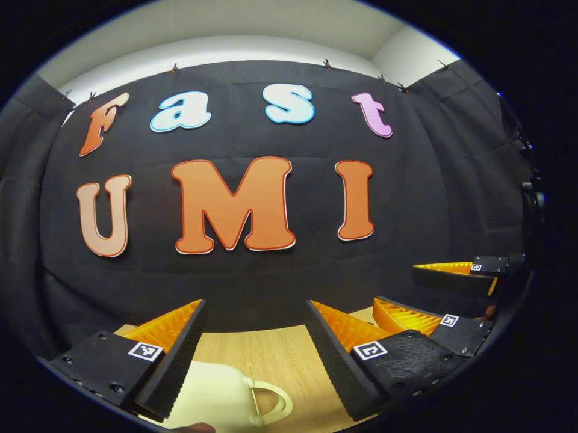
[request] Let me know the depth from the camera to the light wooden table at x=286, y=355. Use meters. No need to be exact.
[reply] 0.47 meters
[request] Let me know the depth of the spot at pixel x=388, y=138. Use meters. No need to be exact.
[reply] 0.64 meters
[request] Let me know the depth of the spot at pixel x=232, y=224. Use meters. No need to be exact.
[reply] 0.56 meters
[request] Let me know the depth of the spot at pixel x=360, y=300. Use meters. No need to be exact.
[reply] 0.68 meters
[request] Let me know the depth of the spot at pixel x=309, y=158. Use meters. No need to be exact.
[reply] 0.59 meters
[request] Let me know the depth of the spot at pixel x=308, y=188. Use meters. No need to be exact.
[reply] 0.60 meters
